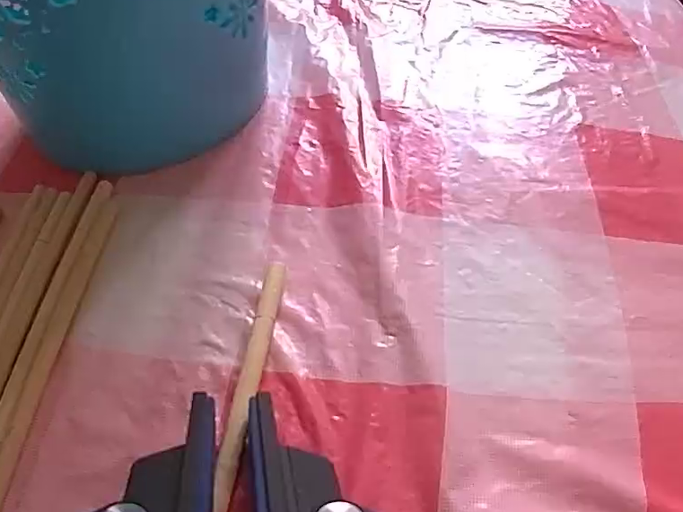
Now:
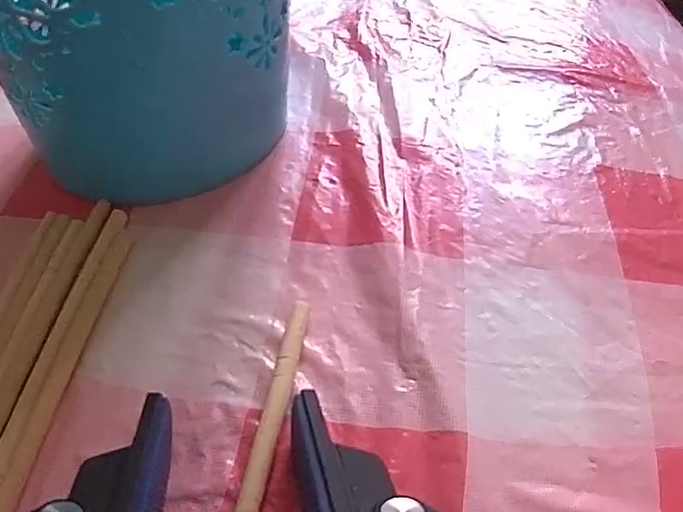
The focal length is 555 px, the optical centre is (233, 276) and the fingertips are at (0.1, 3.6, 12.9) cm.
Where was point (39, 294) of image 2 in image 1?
[30, 266]
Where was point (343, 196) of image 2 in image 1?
[323, 159]
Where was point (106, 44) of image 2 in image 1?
[84, 21]
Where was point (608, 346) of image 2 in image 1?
[586, 302]
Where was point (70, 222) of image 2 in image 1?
[58, 195]
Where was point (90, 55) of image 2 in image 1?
[69, 32]
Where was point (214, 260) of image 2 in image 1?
[197, 225]
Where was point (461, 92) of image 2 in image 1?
[441, 54]
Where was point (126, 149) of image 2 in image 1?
[110, 121]
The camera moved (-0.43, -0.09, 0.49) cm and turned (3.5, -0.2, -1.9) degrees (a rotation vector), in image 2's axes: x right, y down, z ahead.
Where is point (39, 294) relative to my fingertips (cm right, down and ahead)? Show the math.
Same point in image 1: (30, 266)
Lens distortion: small
With the camera's turn undone = (30, 266) rotated by (-3.5, 0.2, 1.9) degrees = (32, 293)
Parallax in x = 32 - 39 = -7 px, too small to triangulate
Depth by eye ≈ 16.6 cm
Right of the camera ≈ -6.1 cm
Down from the camera ≈ 0.6 cm
Offset = (right, down, depth) - fingertips = (-6.1, 0.6, 16.6) - (0.1, 3.6, 12.9) = (-6.2, -3.0, 3.7) cm
Is that point where the fingertips would close? no
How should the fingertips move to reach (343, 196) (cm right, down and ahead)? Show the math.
Same point in image 1: (323, 159)
Lens distortion: small
With the camera's turn undone = (323, 159) rotated by (-3.5, 0.2, 1.9) degrees = (327, 197)
Parallax in x = 327 - 343 = -16 px
Pixels from centre = 327 - 233 = 94 px
Depth = (focal length * move right - pixels from centre * move ahead) / parallax = (555 * (-0.43) - 94 * 0.49) / (-16) = (-238.65 - 46.06) / (-16) = -284.71 / (-16) = 17.8 cm
Right of the camera = (x - centre x) * depth / focal length = (343 - 233) * 17.8 / 555 = 3.5 cm
Down from the camera = (y - centre y) * depth / focal length = (196 - 276) * 17.8 / 555 = -2.6 cm
Offset = (right, down, depth) - fingertips = (3.5, -2.6, 17.8) - (0.1, 3.6, 12.9) = (3.4, -6.2, 4.9) cm
Is that point where the fingertips would close? no
